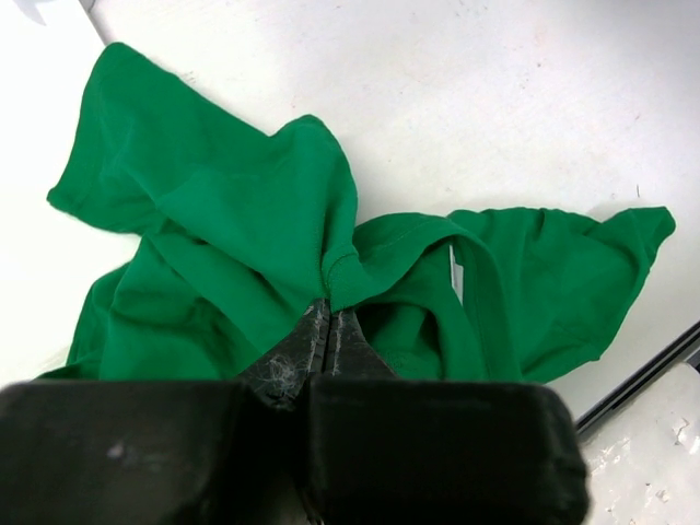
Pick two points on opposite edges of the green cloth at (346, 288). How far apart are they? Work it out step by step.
Physical size ≈ 39.0 cm
Edge pixels: (49, 198), (585, 361)
Size in pixels = √((585 - 49)² + (361 - 198)²) = 560 px
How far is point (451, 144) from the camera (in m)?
0.35
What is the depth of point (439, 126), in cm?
34.9
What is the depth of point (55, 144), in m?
0.31
